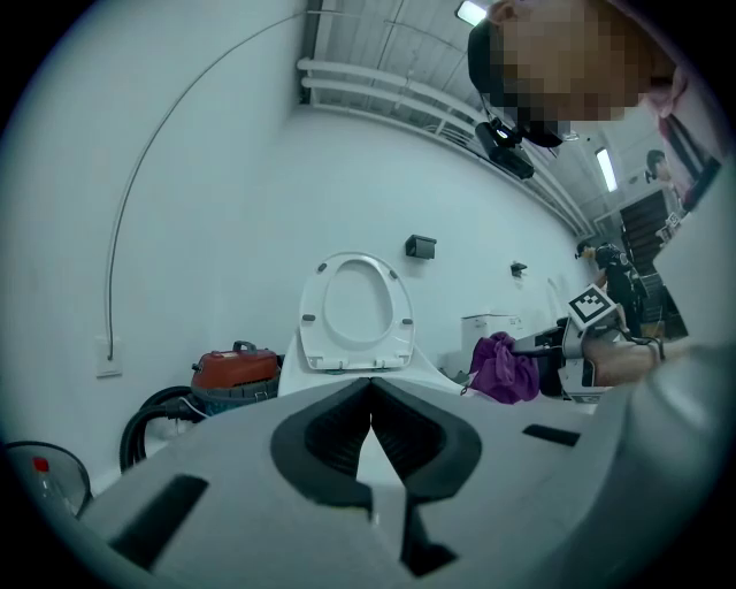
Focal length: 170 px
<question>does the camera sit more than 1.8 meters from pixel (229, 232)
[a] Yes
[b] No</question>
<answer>b</answer>
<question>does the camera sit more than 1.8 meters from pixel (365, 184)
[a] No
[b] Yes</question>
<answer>a</answer>
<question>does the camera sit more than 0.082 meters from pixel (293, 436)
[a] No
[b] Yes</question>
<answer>a</answer>
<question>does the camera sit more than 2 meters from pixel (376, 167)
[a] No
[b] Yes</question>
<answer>a</answer>
